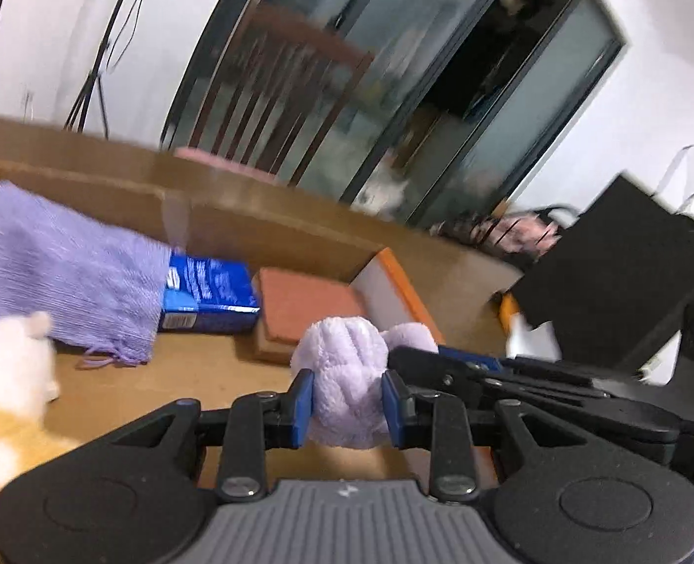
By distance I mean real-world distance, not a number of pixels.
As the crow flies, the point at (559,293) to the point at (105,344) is 61 cm.
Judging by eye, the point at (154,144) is 153 cm from the camera.
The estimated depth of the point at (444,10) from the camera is 152 cm.
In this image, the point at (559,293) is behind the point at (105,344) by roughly 35 cm.
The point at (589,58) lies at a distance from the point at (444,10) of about 123 cm.
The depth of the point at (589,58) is 183 cm.
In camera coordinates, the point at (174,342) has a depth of 22 cm.
